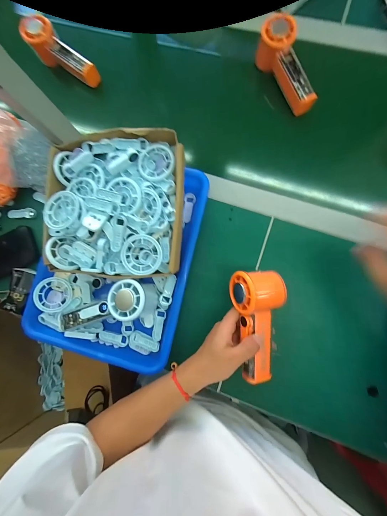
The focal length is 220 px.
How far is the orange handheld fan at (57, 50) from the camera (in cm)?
43.7
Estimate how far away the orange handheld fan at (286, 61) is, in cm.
37.6
